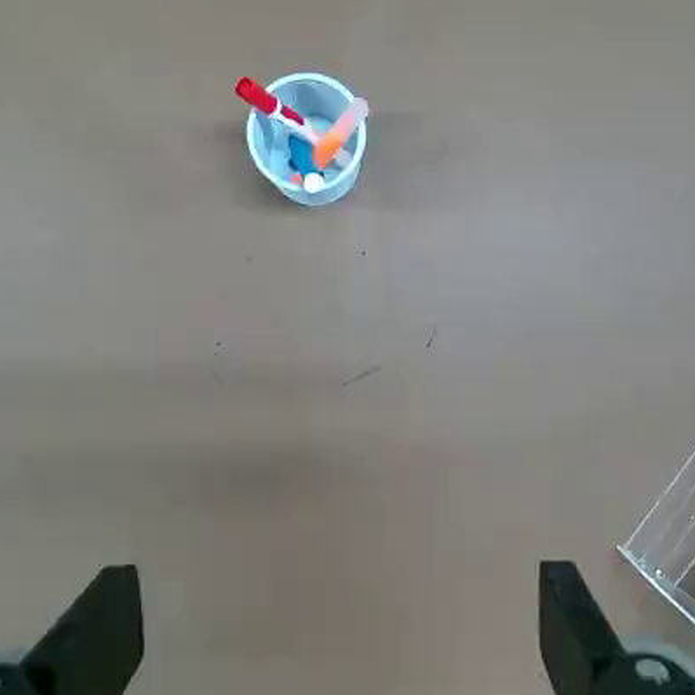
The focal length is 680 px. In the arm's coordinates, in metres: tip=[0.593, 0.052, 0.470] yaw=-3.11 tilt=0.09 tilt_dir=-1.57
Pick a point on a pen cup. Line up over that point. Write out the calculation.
Pen cup: pixel (307, 136)
Where the gripper would land: (375, 374)
Gap right in the image ≈ -0.052 m
Gap up in the image ≈ 0.197 m
Image right, in the arm's axes = (cos(yaw), sin(yaw)) = (cos(-3.11), sin(-3.11)) = (-1.000, -0.032)
Image up, in the arm's axes = (-sin(yaw), cos(yaw)) = (0.032, -1.000)
Move = gap right × image right + gap up × image up = -0.052 × (-1.000, -0.032) + 0.197 × (0.032, -1.000) = (0.058, -0.195) m
New position = tip + move = (0.593, 0.052) + (0.058, -0.195) = (0.651, -0.143) m
Length of the move = √(0.058² + (-0.195)²) = 0.203 m
Lined up already (within 0.02 m)? 0.203 ≥ 0.02, so no
